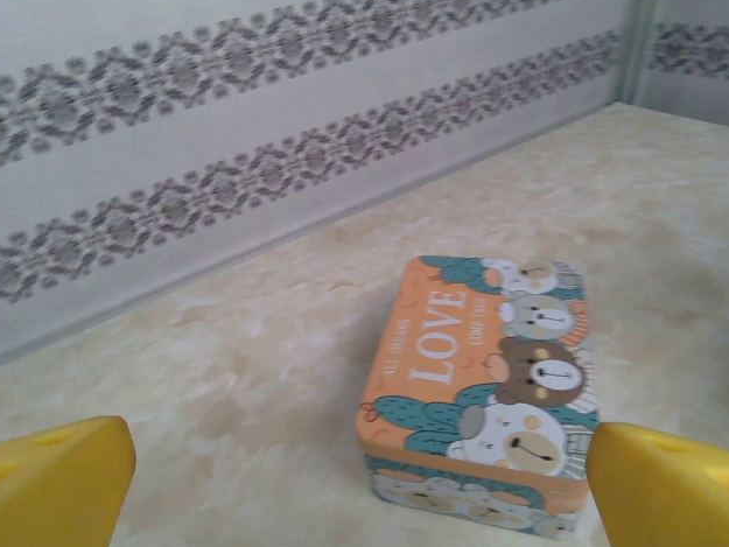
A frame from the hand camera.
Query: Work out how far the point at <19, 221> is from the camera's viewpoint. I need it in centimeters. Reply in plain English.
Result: In camera coordinates, the point at <19, 221> has a depth of 43.9 cm.
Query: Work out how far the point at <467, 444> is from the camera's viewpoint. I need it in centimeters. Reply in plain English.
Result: In camera coordinates, the point at <467, 444> has a depth of 23.9 cm.
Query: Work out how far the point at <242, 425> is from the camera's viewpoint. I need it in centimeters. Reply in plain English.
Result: In camera coordinates, the point at <242, 425> has a depth of 35.5 cm.
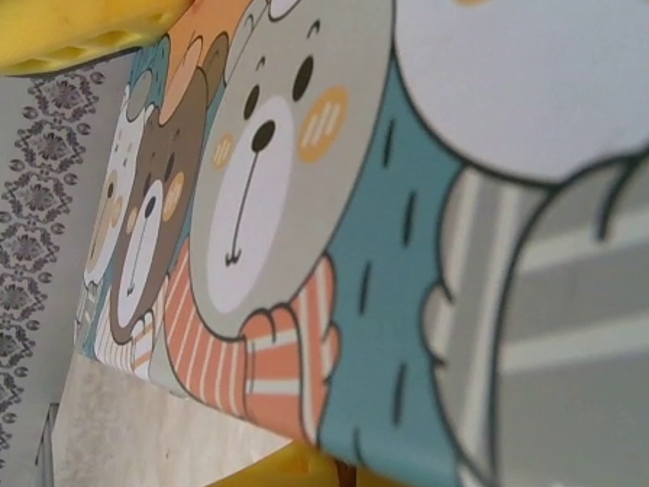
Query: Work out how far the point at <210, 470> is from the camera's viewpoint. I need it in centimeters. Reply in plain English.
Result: In camera coordinates, the point at <210, 470> has a depth of 23.5 cm.
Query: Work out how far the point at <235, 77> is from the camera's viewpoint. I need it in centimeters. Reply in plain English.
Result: In camera coordinates, the point at <235, 77> has a depth of 8.8 cm.
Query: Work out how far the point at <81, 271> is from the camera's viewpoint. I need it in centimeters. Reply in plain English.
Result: In camera coordinates, the point at <81, 271> has a depth of 68.6 cm.
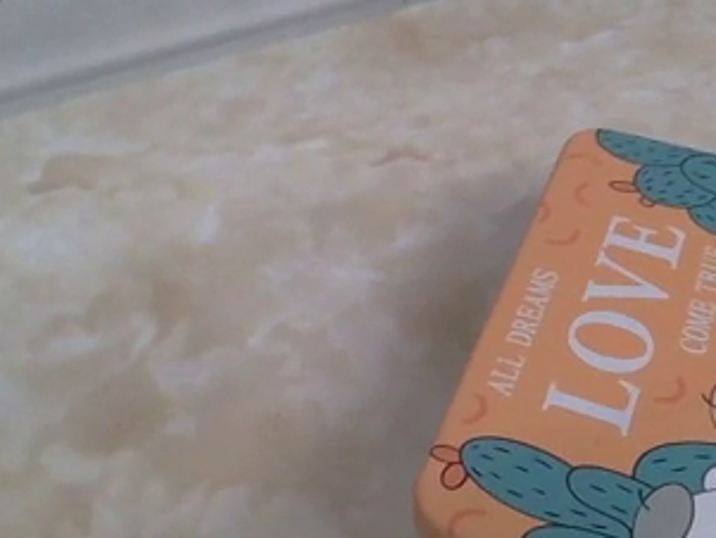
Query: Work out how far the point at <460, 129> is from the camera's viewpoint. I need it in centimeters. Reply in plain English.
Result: In camera coordinates, the point at <460, 129> has a depth of 45.8 cm.
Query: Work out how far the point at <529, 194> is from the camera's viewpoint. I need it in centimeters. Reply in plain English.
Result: In camera coordinates, the point at <529, 194> has a depth of 42.5 cm.
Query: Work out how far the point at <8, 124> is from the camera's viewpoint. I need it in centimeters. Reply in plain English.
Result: In camera coordinates, the point at <8, 124> has a depth of 47.7 cm.
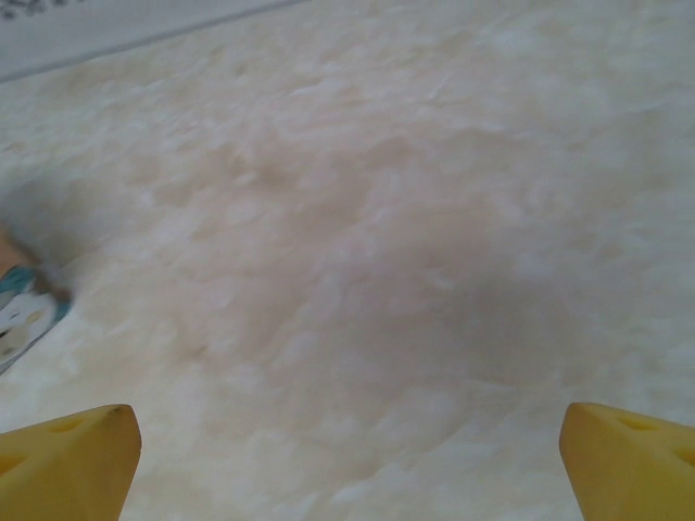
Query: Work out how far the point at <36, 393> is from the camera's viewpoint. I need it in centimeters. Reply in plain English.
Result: In camera coordinates, the point at <36, 393> has a depth of 26.0 cm.
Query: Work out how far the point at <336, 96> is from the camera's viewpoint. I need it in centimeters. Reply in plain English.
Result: In camera coordinates, the point at <336, 96> has a depth of 33.7 cm.
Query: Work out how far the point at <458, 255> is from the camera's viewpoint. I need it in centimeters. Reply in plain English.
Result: In camera coordinates, the point at <458, 255> has a depth of 24.7 cm.
